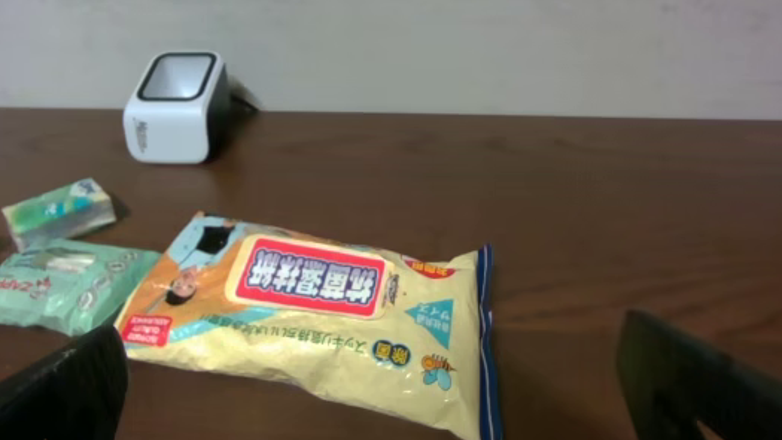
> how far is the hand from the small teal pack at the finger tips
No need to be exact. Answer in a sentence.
Right now, the small teal pack is 29 centimeters from the gripper tips.
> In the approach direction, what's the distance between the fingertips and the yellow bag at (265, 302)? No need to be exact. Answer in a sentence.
To be level with the yellow bag, the gripper must still advance 15 centimeters.
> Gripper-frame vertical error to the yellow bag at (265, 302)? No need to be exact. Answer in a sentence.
The TCP, moving up or down in the gripper's frame to center on the yellow bag at (265, 302), needs to go 10 centimeters down.
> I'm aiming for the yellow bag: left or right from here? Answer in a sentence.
To reach the yellow bag, the hand has to go left.
